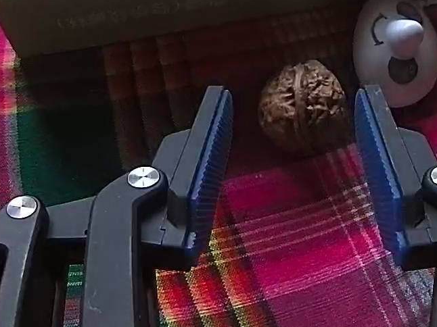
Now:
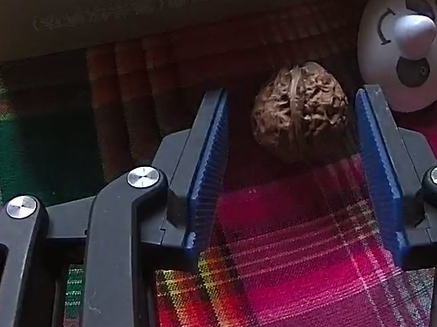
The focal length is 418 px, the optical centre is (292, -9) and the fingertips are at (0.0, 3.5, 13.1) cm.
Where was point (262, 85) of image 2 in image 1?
[268, 80]
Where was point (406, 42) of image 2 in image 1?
[396, 44]
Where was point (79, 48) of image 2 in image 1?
[96, 45]
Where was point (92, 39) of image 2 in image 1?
[108, 38]
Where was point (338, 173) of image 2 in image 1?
[336, 162]
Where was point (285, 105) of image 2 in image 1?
[290, 96]
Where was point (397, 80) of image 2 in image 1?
[389, 77]
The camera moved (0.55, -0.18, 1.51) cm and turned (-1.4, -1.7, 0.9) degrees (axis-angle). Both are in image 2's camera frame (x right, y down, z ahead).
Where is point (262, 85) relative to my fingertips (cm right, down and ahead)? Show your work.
Same point in image 1: (268, 80)
Lens distortion: small
Without the rotation = (268, 80) rotated by (1.4, 1.7, -0.9) degrees = (282, 70)
Parallax in x = 282 - 262 = 20 px
Pixels from centre = 282 - 292 = -10 px
Depth = (focal length * move right - pixels from centre * move ahead) / parallax = (418 * 0.55 - (-10) * 1.51) / 20 = (229.9 - (-15.1)) / 20 = 245 / 20 = 12.2 cm
Right of the camera = (x - centre x) * depth / focal length = (262 - 292) * 12.2 / 418 = -0.9 cm
Down from the camera = (y - centre y) * depth / focal length = (85 - (-9)) * 12.2 / 418 = 2.7 cm
From the fingertips = (right, down, depth) - fingertips = (-0.9, 2.7, 12.2) - (0.0, 3.5, 13.1) = (-0.9, -0.8, -0.9) cm
Between the fingers? yes
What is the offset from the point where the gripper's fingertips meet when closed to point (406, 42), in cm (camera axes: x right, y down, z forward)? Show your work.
Same point in image 1: (396, 44)
Lens distortion: small
Without the rotation = (396, 44) rotated by (1.4, 1.7, -0.9) degrees = (410, 32)
Parallax in y = 32 - 42 = -10 px
Pixels from centre = 32 - (-9) = 41 px
Depth = (focal length * move down - pixels from centre * move ahead) / parallax = (418 * (-0.18) - 41 * 1.51) / (-10) = (-75.24 - 61.91) / (-10) = -137.15 / (-10) = 13.7 cm
Right of the camera = (x - centre x) * depth / focal length = (406 - 292) * 13.7 / 418 = 3.7 cm
Down from the camera = (y - centre y) * depth / focal length = (42 - (-9)) * 13.7 / 418 = 1.7 cm
From the fingertips = (right, down, depth) - fingertips = (3.7, 1.7, 13.7) - (0.0, 3.5, 13.1) = (3.7, -1.8, 0.6) cm
Between the fingers? maybe
